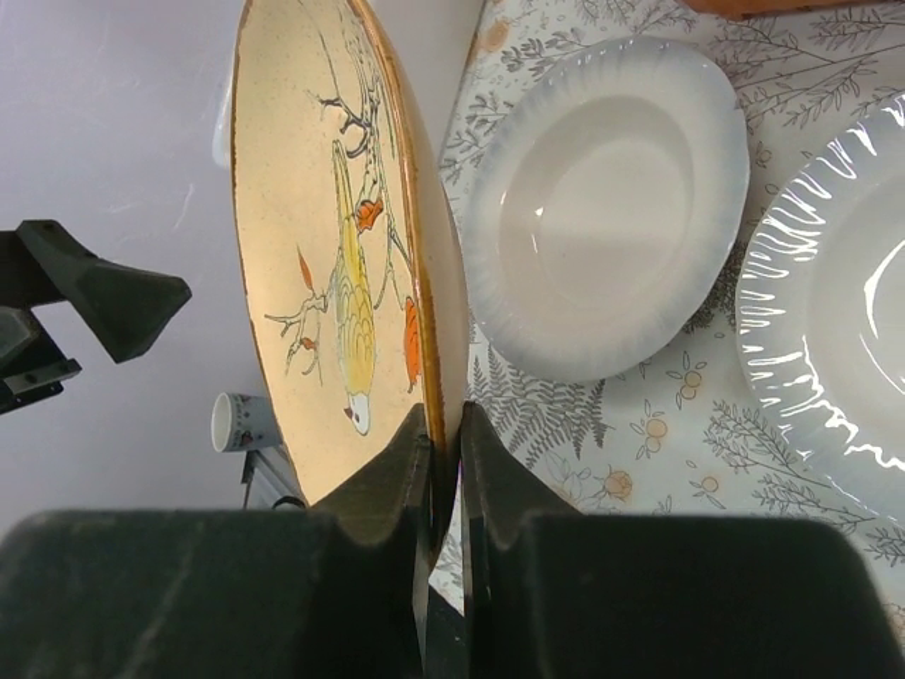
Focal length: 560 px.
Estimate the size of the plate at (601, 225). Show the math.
True span: about 20.3 cm
Opposite edges: (524, 370), (685, 47)
Span in pixels = sqrt((685 - 524)^2 + (370 - 47)^2) = 361 px
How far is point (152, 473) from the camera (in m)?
0.709
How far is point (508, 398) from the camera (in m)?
0.423
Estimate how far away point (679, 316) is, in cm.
28.2
